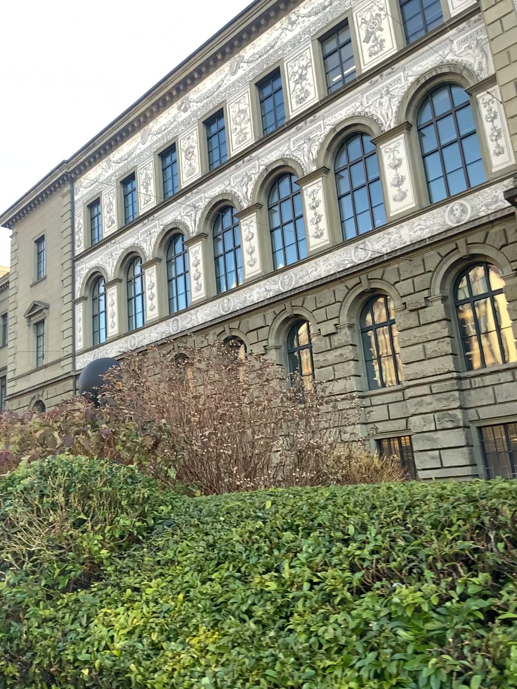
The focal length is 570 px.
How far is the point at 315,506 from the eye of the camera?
3.87 metres

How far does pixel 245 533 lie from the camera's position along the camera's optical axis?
3.74 metres

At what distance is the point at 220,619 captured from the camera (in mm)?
2969

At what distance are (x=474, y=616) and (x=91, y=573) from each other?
2.70m

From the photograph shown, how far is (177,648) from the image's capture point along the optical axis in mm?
2877

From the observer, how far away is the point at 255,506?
416cm

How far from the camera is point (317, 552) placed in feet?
10.4

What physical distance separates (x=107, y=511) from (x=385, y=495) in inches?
87.9

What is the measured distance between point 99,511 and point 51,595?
782mm

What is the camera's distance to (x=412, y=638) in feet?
7.47

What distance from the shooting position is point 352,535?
3.23 m

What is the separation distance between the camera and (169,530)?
424cm

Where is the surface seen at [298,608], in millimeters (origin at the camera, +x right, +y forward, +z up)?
(198, 2723, -1289)

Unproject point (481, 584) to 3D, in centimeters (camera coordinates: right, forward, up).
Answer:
(96, 244, -105)

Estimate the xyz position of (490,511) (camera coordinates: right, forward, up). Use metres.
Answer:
(1.23, 3.04, -0.92)
